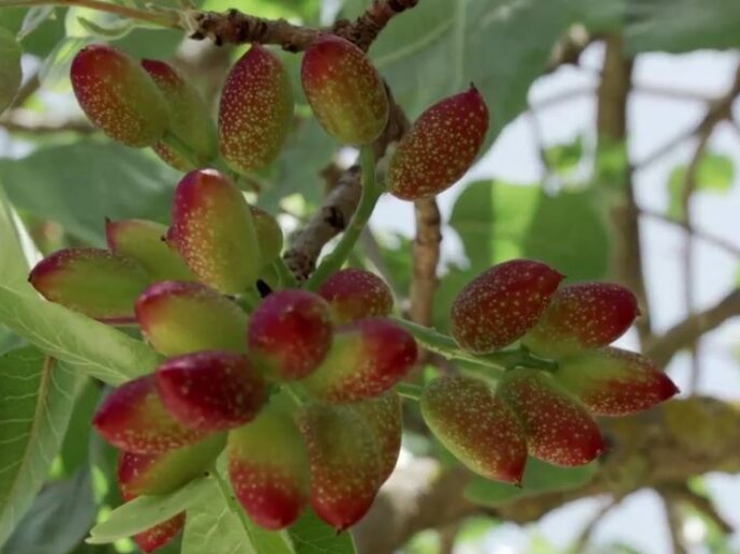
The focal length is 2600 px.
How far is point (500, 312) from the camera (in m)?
0.48
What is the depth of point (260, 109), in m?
0.50
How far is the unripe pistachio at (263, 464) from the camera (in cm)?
44.3
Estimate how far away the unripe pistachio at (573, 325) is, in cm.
48.5
